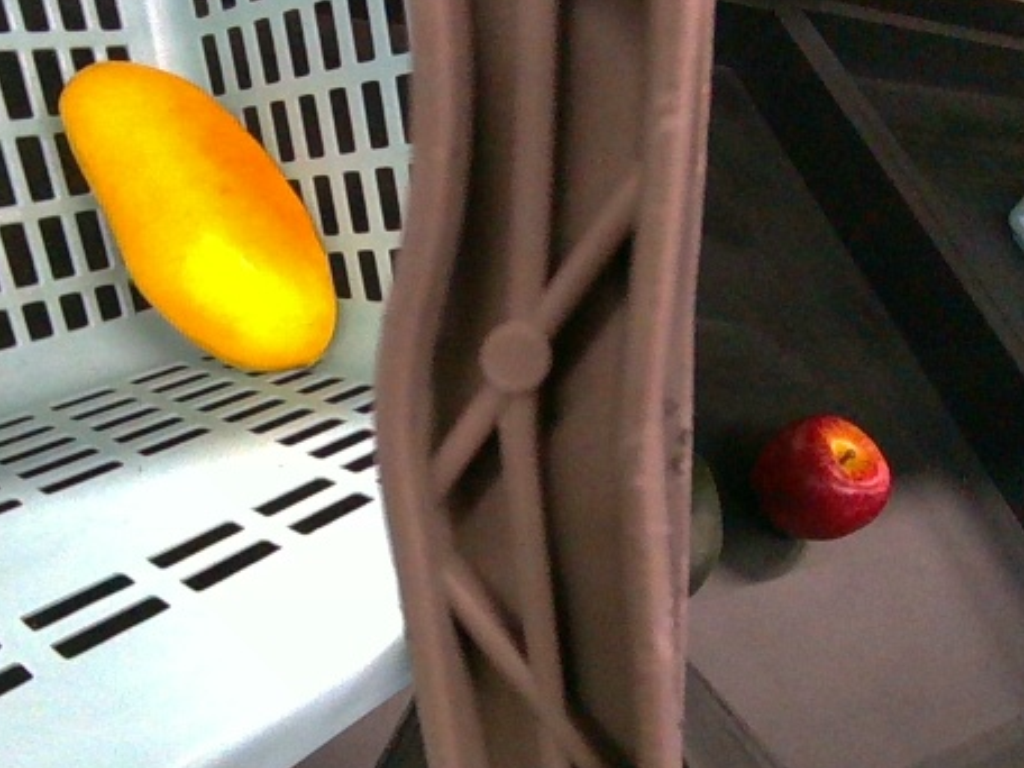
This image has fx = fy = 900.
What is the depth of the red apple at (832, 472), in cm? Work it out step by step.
Real size: about 8.1 cm
Opposite edges: (762, 508), (878, 450)
Apparent size = sqrt((878 - 762)^2 + (508 - 450)^2) = 130 px
Distance from the camera = focal length * real size / apparent size = 900 * 8.1 / 130 = 56.1 cm
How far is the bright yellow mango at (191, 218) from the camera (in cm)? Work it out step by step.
Real size: about 5.8 cm
Opposite edges: (123, 251), (281, 177)
Apparent size = sqrt((281 - 123)^2 + (251 - 177)^2) = 174 px
Distance from the camera = focal length * real size / apparent size = 900 * 5.8 / 174 = 30.0 cm
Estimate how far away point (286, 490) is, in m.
0.234
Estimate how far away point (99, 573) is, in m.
0.201
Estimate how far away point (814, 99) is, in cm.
84.6
